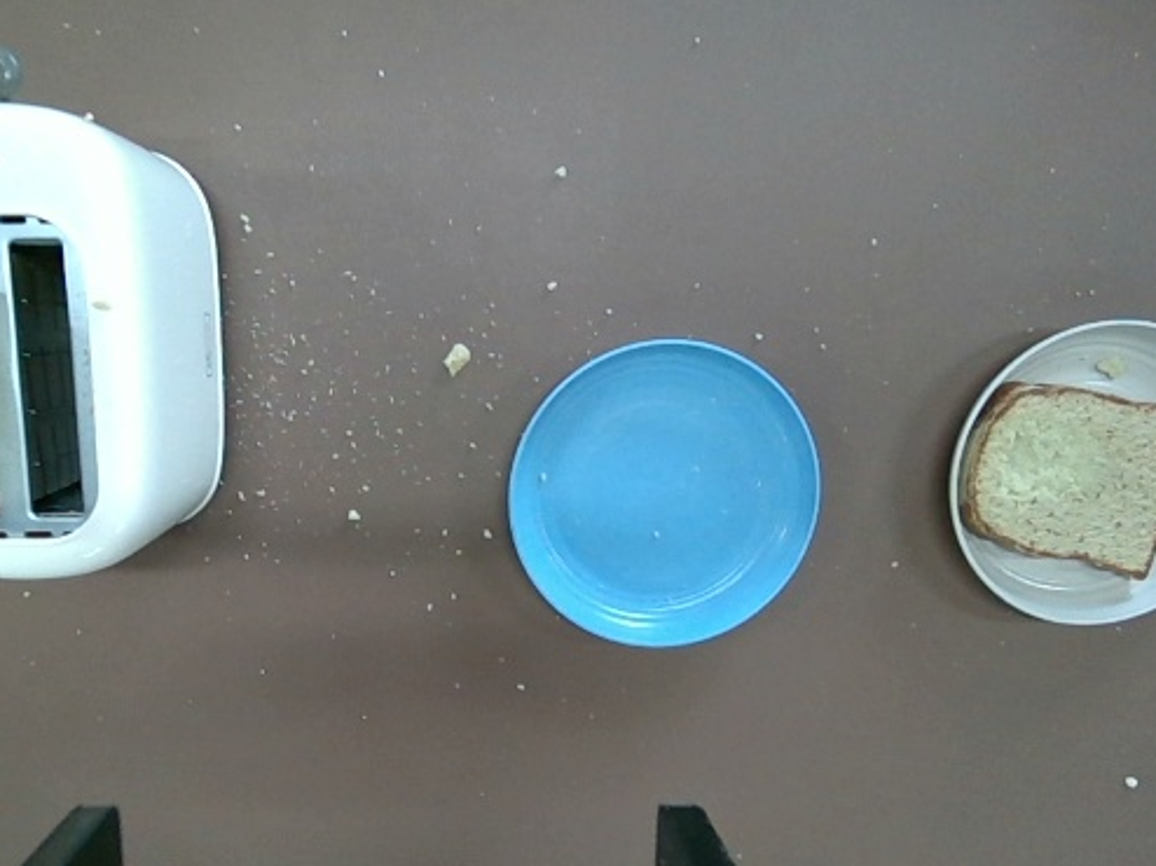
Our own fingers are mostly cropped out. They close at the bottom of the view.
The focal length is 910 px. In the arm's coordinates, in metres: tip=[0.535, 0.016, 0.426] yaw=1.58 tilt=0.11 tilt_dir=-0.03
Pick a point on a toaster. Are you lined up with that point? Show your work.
Toaster: pixel (139, 331)
Where the gripper would land: (437, 445)
Gap right in the picture ≈ -0.135 m
Gap up in the picture ≈ 0.082 m
Picture right, in the arm's axes = (cos(yaw), sin(yaw)) = (cos(1.58), sin(1.58)) = (-0.009, 1.000)
Picture up, in the arm's axes = (-sin(yaw), cos(yaw)) = (-1.000, -0.009)
Move = gap right * picture right + gap up * picture up = -0.135 * (-0.009, 1.000) + 0.082 * (-1.000, -0.009) = (-0.081, -0.136) m
Goal = tip + move = (0.535, 0.016) + (-0.081, -0.136) = (0.454, -0.120) m
Length of the move = sqrt((-0.081)^2 + (-0.136)^2) = 0.158 m
Lined up (within 0.02 m)? 0.158 >= 0.02, so no
